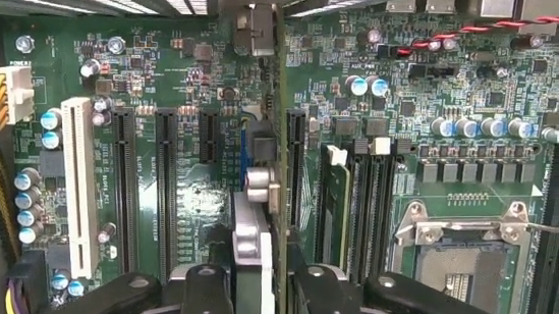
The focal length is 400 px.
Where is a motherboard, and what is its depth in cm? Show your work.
Position in the image: (414, 152)
Edge pixels: (15, 149), (549, 172)
Span in the image = √((549 − 15)² + (172 − 149)²) = 534 px
Actual span ≈ 27.3 cm
Depth = focal length × actual span / span in the image = 400 × 27.3 / 534 = 20.4 cm
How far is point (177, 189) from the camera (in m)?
0.199
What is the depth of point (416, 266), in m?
0.212
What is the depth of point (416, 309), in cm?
8.9
